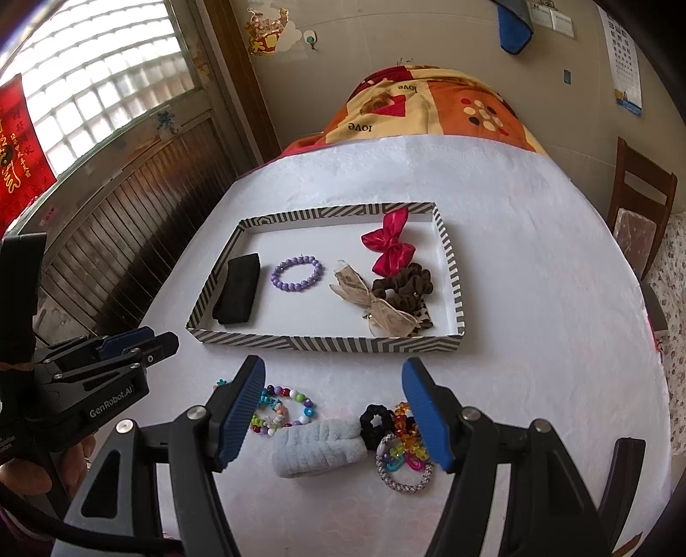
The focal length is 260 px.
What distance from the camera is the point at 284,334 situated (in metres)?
0.31

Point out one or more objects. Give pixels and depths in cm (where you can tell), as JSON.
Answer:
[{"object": "black scrunchie", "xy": [377, 421], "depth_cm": 22.6}, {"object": "grey-white band", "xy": [319, 446]}, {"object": "striped tray", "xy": [325, 342], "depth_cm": 26.4}]

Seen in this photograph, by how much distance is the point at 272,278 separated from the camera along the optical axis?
364 mm

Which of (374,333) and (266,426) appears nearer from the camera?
(266,426)

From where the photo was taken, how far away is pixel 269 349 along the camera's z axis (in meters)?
0.30

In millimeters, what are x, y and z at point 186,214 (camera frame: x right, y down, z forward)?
(-374, -202, 585)

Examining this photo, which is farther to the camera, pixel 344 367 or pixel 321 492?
pixel 344 367

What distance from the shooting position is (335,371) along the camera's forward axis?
270 mm

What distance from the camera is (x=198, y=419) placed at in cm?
6.9

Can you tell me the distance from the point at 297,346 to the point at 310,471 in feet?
0.44

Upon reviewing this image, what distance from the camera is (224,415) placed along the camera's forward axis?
74mm

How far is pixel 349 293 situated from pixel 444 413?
8.94 inches

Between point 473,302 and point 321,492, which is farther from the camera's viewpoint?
point 473,302

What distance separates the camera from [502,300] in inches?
10.81

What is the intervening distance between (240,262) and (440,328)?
0.28m

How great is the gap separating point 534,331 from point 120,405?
0.38 meters

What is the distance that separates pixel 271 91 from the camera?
0.68 m

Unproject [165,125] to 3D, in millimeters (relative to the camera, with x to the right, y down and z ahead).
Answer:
(-394, -400, 438)
